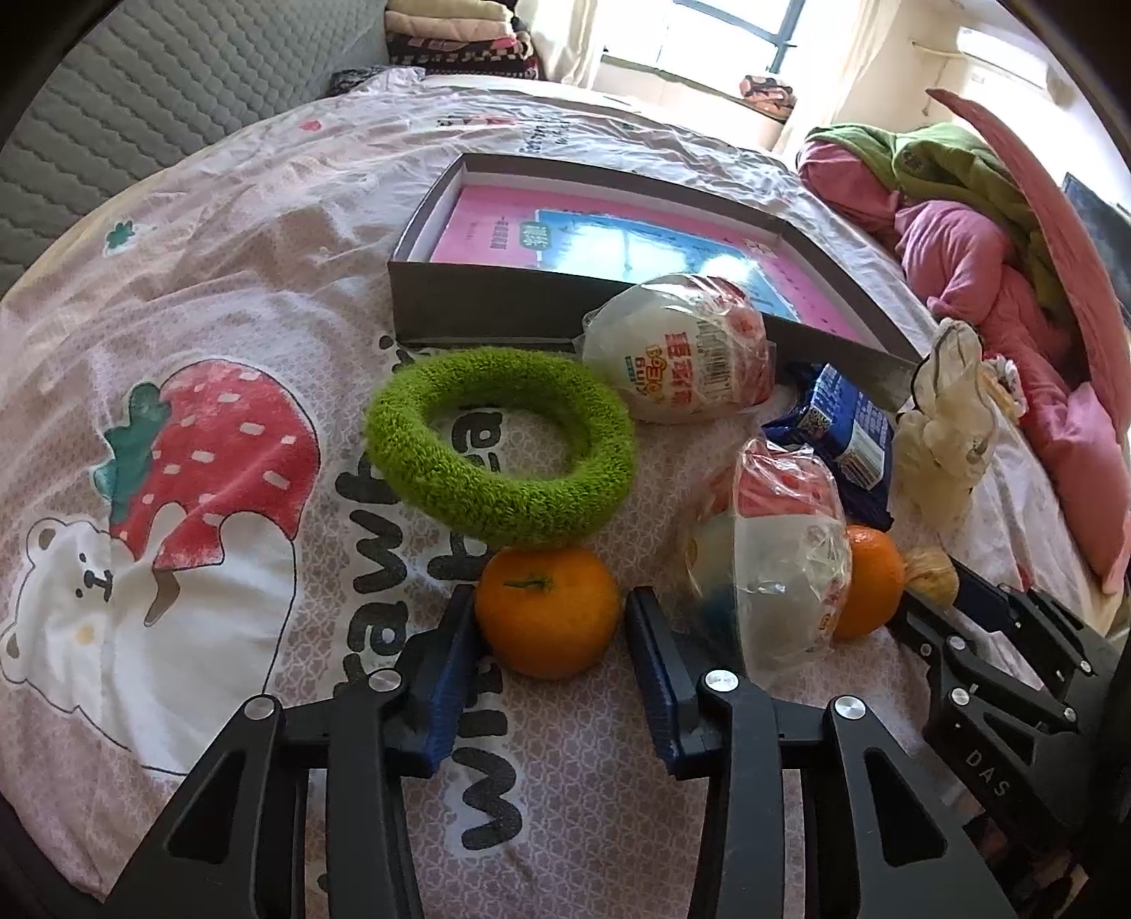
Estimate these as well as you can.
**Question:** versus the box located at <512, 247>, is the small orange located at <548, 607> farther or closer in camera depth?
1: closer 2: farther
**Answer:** 1

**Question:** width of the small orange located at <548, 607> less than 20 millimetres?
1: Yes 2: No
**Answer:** 2

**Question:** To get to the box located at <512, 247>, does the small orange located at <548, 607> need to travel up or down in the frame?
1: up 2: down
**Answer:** 1

